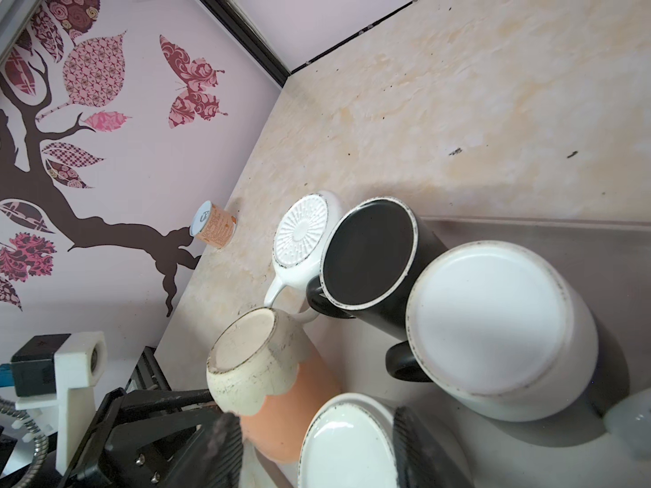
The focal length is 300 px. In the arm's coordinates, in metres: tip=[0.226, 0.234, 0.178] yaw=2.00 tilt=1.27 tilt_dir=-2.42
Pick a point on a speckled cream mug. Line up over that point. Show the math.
Speckled cream mug: at (269, 377)
Where the gripper would land: (487, 467)
Gap right in the picture ~ -0.109 m
Gap up in the picture ~ 0.055 m
Picture right, in the arm's axes = (cos(yaw), sin(yaw)) = (cos(2.00), sin(2.00)) = (-0.416, 0.909)
Picture up, in the arm's axes = (-sin(yaw), cos(yaw)) = (-0.909, -0.416)
Move = gap right * picture right + gap up * picture up = -0.109 * (-0.416, 0.909) + 0.055 * (-0.909, -0.416) = (-0.005, -0.122) m
Goal = tip + move = (0.226, 0.234) + (-0.005, -0.122) = (0.221, 0.112) m
Distance to move = sqrt((-0.005)**2 + (-0.122)**2) = 0.122 m
Already lined up (within 0.02 m)? 0.122 >= 0.02, so no
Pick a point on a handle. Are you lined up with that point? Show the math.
Handle: at (403, 368)
Where the gripper would land: (487, 467)
Gap right in the picture ~ -0.016 m
Gap up in the picture ~ 0.047 m
Picture right, in the arm's axes = (cos(yaw), sin(yaw)) = (cos(2.00), sin(2.00)) = (-0.416, 0.909)
Picture up, in the arm's axes = (-sin(yaw), cos(yaw)) = (-0.909, -0.416)
Move = gap right * picture right + gap up * picture up = -0.016 * (-0.416, 0.909) + 0.047 * (-0.909, -0.416) = (-0.036, -0.034) m
Goal = tip + move = (0.226, 0.234) + (-0.036, -0.034) = (0.190, 0.200) m
Distance to move = sqrt((-0.036)**2 + (-0.034)**2) = 0.050 m
Lined up (within 0.02 m)? 0.050 >= 0.02, so no
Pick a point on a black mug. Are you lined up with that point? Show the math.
Black mug: at (382, 248)
Where the gripper would land: (487, 467)
Gap right in the picture ~ 0.005 m, ignoring height (the point only appears left of the landing spot because of the viewpoint)
Gap up in the picture ~ 0.104 m
Picture right, in the arm's axes = (cos(yaw), sin(yaw)) = (cos(2.00), sin(2.00)) = (-0.416, 0.909)
Picture up, in the arm's axes = (-sin(yaw), cos(yaw)) = (-0.909, -0.416)
Move = gap right * picture right + gap up * picture up = 0.005 * (-0.416, 0.909) + 0.104 * (-0.909, -0.416) = (-0.097, -0.039) m
Goal = tip + move = (0.226, 0.234) + (-0.097, -0.039) = (0.129, 0.195) m
Distance to move = sqrt((-0.097)**2 + (-0.039)**2) = 0.105 m
Lined up (within 0.02 m)? 0.105 >= 0.02, so no
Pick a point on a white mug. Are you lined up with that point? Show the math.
White mug: at (308, 221)
Where the gripper would land: (487, 467)
Gap right in the picture ~ -0.066 m
Gap up in the picture ~ 0.180 m
Picture right, in the arm's axes = (cos(yaw), sin(yaw)) = (cos(2.00), sin(2.00)) = (-0.416, 0.909)
Picture up, in the arm's axes = (-sin(yaw), cos(yaw)) = (-0.909, -0.416)
Move = gap right * picture right + gap up * picture up = -0.066 * (-0.416, 0.909) + 0.180 * (-0.909, -0.416) = (-0.136, -0.135) m
Goal = tip + move = (0.226, 0.234) + (-0.136, -0.135) = (0.090, 0.099) m
Distance to move = sqrt((-0.136)**2 + (-0.135)**2) = 0.192 m
Lined up (within 0.02 m)? 0.192 >= 0.02, so no
